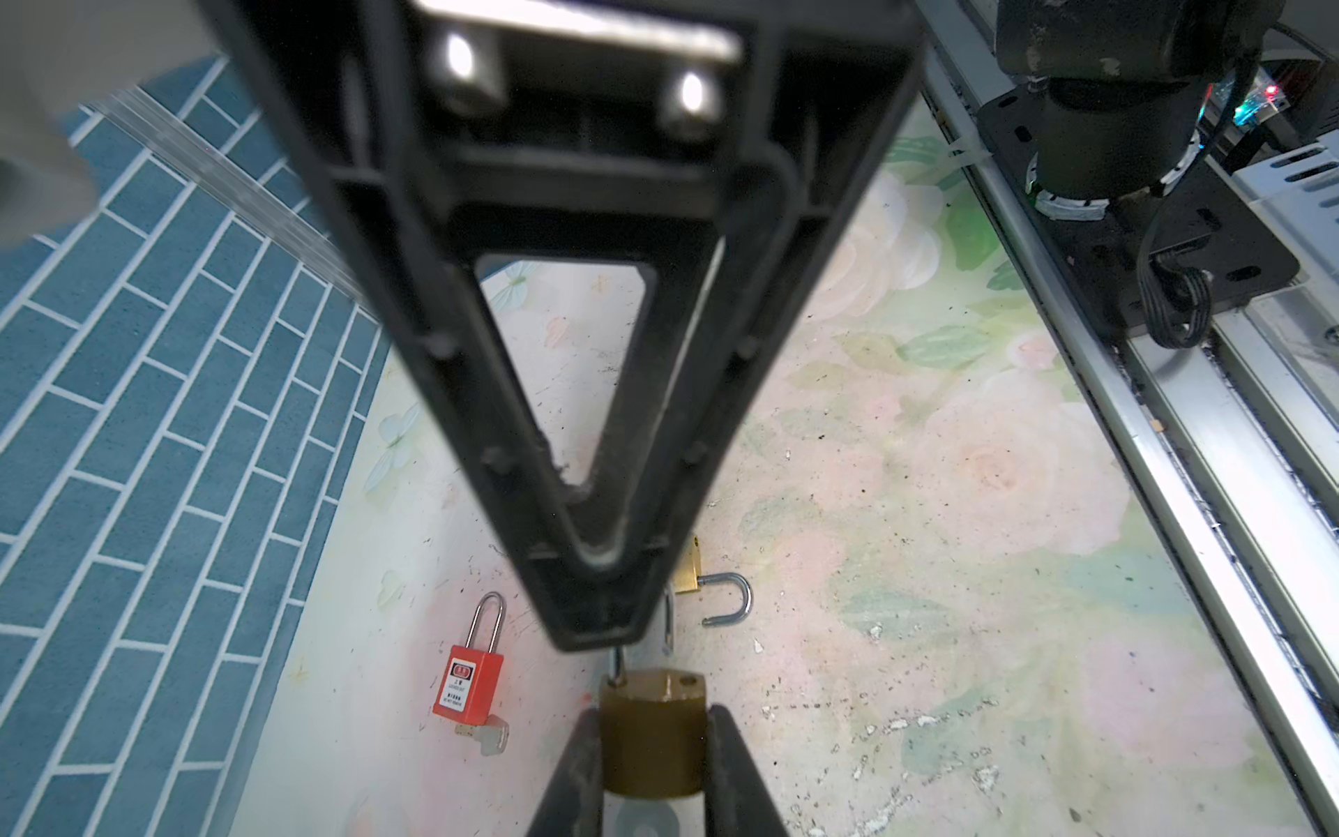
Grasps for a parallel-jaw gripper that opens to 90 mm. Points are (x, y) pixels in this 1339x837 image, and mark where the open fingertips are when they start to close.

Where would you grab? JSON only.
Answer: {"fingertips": [[455, 643], [493, 741]]}

